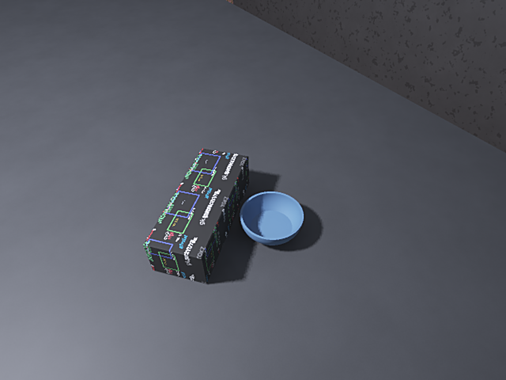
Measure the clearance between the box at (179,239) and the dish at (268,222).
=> 0.008 meters.
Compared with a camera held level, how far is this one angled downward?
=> 45 deg.
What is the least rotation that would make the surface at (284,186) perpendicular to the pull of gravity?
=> 0 deg.
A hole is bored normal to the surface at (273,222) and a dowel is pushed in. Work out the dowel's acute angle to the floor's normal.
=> 0 deg.
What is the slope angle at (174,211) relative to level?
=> 0 deg.
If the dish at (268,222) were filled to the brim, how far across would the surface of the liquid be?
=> 0.049 meters.
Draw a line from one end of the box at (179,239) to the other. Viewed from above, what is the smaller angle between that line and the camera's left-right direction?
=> 74 deg.
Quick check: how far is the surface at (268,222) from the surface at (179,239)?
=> 0.084 meters.
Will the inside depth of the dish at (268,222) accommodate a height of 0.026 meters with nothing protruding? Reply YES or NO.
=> NO.
